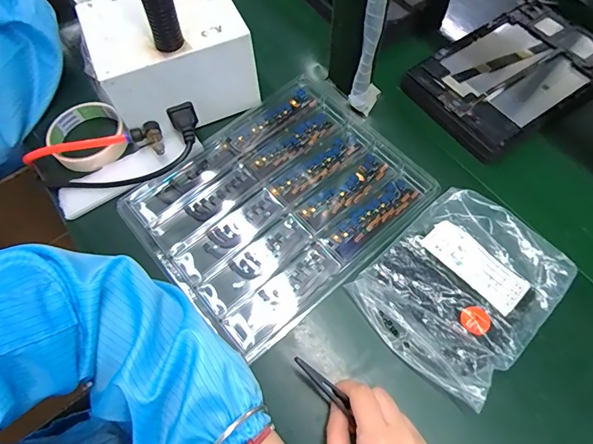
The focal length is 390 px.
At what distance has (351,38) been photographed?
0.42 meters

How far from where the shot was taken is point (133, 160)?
45.4 cm

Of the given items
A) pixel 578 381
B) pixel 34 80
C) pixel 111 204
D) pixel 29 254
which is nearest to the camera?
pixel 29 254

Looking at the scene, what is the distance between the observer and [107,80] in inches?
14.88

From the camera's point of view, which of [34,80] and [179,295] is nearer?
[179,295]

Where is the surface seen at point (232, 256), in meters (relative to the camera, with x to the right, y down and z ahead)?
(-0.064, 0.034, 0.394)

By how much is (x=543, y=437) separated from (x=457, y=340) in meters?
0.10

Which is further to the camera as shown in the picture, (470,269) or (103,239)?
(103,239)

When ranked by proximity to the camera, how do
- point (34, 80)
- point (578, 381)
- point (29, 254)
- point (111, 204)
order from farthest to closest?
point (34, 80), point (111, 204), point (578, 381), point (29, 254)

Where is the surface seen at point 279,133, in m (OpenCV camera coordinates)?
(-0.020, -0.103, 0.461)

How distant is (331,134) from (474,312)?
24.4cm

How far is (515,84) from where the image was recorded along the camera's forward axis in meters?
0.47

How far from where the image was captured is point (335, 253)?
0.39 m

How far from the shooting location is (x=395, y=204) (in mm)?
420

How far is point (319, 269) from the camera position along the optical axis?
1.265 feet

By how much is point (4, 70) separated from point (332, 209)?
16.12 inches

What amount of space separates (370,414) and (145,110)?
366 millimetres

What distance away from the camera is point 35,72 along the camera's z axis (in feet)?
1.55

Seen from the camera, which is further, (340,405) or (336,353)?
(336,353)

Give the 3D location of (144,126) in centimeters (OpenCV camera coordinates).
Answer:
(-16.9, -10.7, 43.9)

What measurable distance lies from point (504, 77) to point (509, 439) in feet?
1.30

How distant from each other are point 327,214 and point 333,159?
7.1 cm

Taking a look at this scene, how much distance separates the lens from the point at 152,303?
1.041ft
